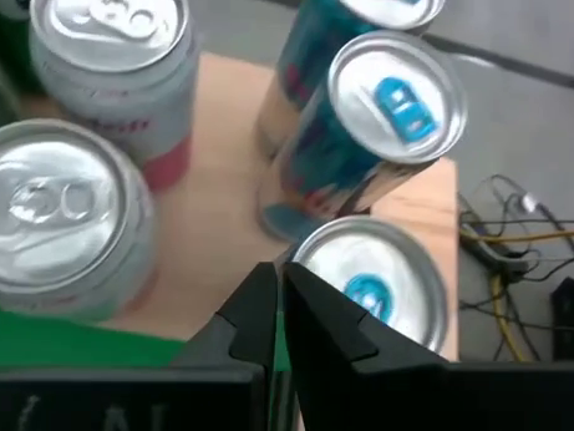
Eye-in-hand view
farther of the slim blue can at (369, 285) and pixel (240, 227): Pixel (240, 227)
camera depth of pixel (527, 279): 150.9 cm
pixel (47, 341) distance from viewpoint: 32.9 cm
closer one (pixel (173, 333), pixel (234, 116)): Pixel (173, 333)
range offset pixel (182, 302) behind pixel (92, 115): 8.7 cm
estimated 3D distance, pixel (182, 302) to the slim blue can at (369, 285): 14.4 cm
